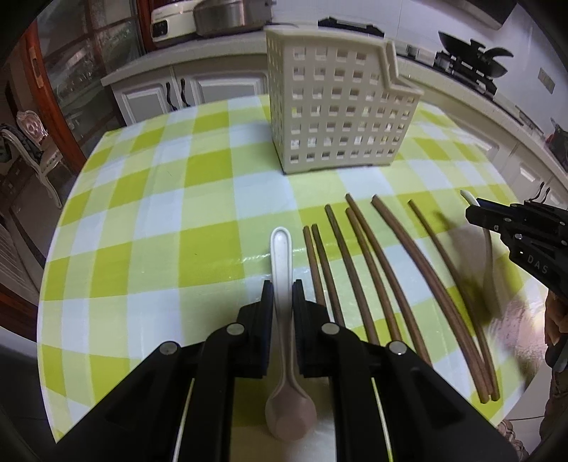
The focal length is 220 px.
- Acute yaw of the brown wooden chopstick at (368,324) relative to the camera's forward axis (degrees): 19
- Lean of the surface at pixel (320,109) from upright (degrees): 1
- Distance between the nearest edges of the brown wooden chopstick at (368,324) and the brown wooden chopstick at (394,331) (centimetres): 1.1
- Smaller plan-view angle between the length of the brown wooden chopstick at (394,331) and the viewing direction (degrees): 13
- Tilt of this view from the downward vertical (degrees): 33
